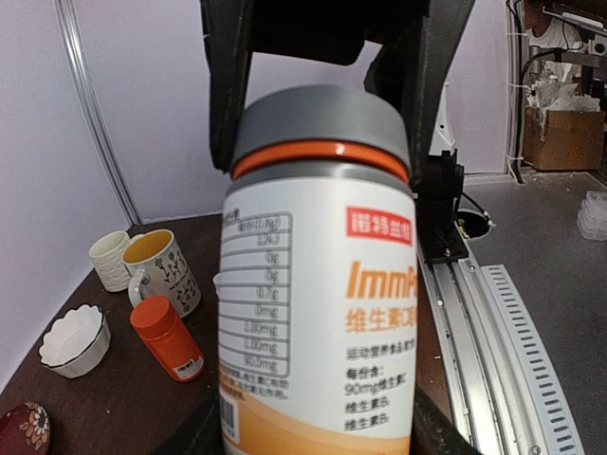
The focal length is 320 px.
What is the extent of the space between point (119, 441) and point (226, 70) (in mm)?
410

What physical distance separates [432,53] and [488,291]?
38.8cm

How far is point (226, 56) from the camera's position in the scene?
0.077 meters

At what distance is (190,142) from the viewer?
71.5 cm

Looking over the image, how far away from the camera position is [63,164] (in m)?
0.590

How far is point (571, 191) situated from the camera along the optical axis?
21.59 inches

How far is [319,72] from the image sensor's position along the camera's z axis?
599 millimetres

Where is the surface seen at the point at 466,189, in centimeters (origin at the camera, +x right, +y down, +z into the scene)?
(33.3, -10.4, 63.3)

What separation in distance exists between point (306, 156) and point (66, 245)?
0.776 meters

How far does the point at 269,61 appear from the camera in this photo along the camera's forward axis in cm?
59.6

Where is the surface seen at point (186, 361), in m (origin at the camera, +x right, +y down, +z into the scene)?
(-0.149, 0.147, 0.339)

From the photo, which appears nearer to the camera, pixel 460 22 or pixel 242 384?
pixel 242 384

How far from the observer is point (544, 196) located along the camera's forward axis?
1.813ft

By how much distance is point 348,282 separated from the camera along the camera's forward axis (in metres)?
0.060

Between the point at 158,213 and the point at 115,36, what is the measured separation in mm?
502

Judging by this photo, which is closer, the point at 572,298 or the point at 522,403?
the point at 522,403

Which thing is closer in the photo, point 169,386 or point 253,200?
point 253,200

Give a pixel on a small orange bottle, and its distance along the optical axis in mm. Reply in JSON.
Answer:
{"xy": [166, 338], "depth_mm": 314}
